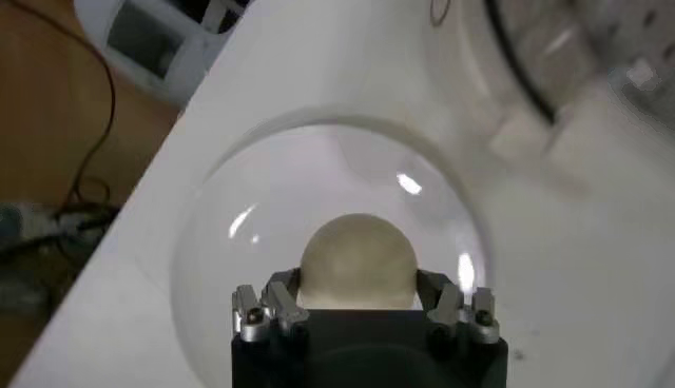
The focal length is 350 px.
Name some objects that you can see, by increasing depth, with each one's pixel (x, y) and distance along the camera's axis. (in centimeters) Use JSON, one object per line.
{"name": "black cable", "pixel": [547, 112], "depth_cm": 22.2}
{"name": "white plate", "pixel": [255, 217], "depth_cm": 36.0}
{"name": "white plastic device", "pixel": [167, 47], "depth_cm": 87.7}

